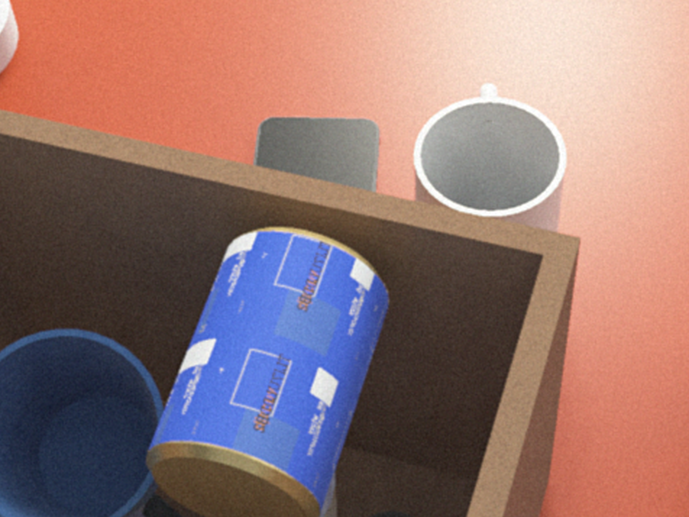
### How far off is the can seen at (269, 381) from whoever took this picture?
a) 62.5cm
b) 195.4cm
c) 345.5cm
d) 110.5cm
a

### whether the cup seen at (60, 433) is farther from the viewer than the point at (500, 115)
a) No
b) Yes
a

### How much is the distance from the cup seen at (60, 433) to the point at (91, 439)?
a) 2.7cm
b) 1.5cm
b

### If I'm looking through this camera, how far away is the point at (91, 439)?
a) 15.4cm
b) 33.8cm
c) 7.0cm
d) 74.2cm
d

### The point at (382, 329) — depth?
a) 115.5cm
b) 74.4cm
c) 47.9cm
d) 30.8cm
b

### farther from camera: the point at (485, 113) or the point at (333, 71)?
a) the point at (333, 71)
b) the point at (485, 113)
a

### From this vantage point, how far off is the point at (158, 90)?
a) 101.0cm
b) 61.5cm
a

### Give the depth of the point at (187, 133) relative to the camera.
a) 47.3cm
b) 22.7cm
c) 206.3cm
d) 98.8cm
d

